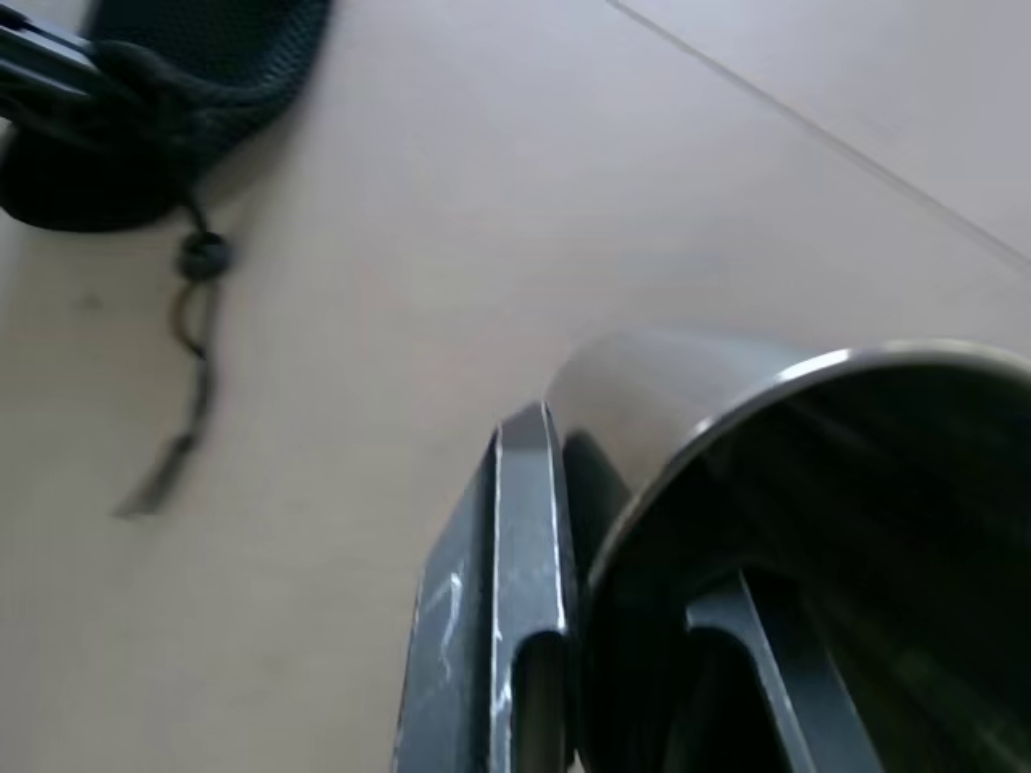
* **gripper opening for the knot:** 2 centimeters.
